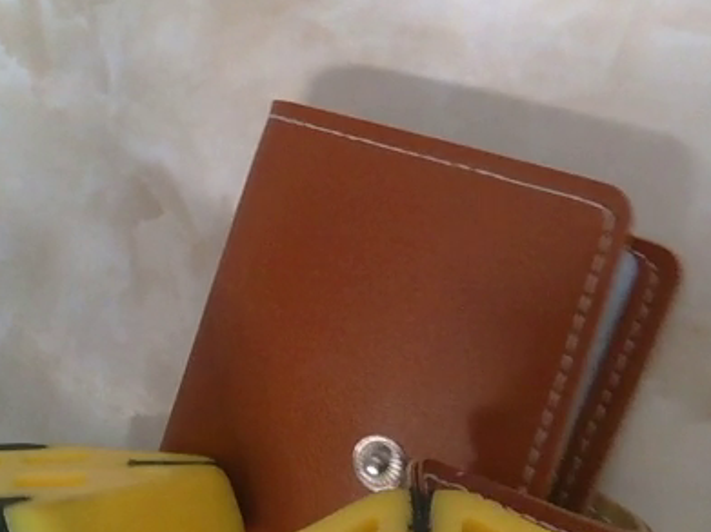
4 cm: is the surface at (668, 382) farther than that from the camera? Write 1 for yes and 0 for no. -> 1
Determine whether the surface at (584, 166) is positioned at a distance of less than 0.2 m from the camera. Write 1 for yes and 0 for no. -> 1
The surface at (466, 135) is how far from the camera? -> 13.1 cm.
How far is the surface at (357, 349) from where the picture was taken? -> 11.8 cm.
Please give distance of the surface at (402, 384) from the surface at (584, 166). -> 4.8 cm.
